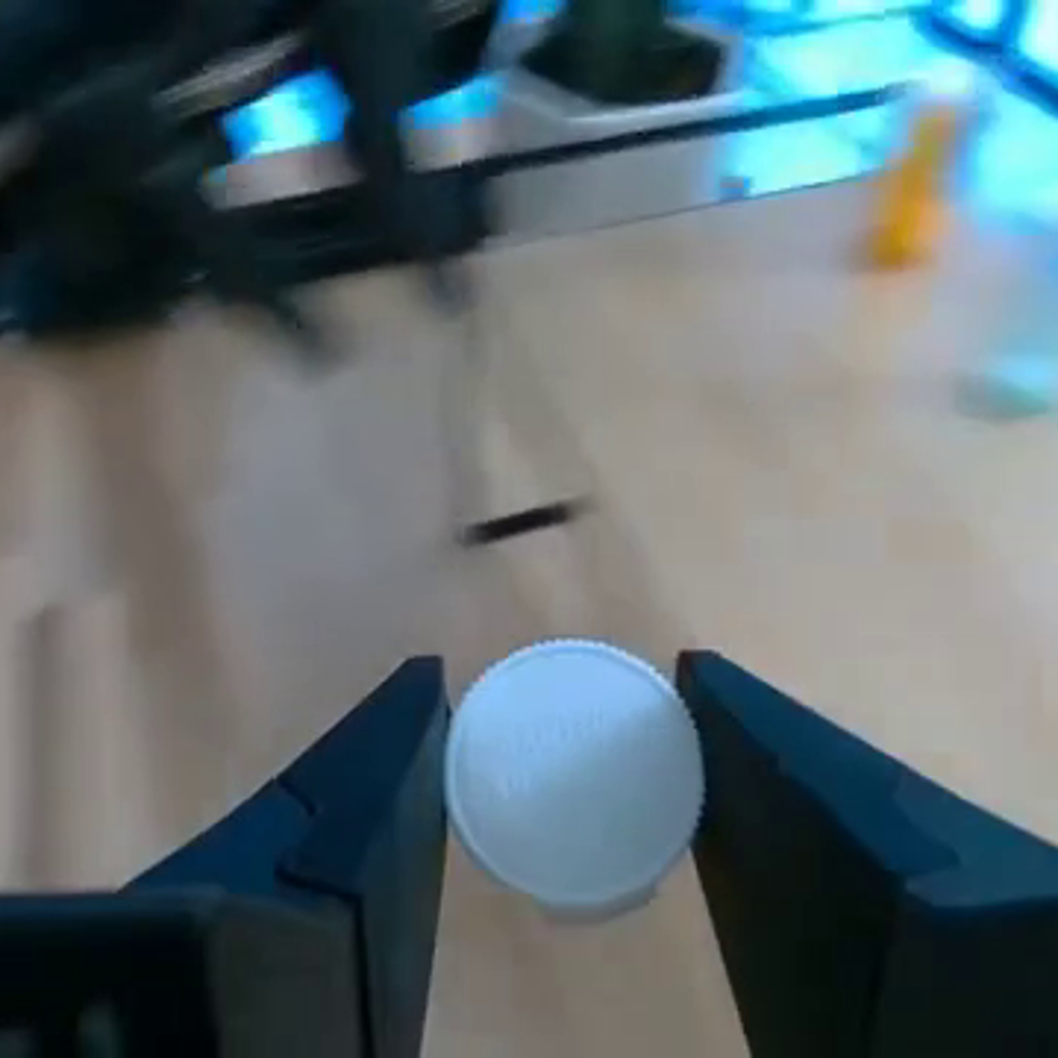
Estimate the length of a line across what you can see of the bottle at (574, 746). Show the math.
Actual size ~ 2.8 cm
Endpoints: (574, 639), (574, 918)
Size in pixels = 918 - 639 = 279 px
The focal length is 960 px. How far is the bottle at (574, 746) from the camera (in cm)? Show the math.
Distance = focal length * actual size / size in pixels = 960 * 2.8 / 279 = 9.6 cm
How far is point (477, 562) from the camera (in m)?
0.431
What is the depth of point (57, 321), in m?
0.548
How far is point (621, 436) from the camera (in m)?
0.274
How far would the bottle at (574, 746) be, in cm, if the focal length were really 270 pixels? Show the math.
Distance = focal length * actual size / size in pixels = 270 * 2.8 / 279 = 2.7 cm
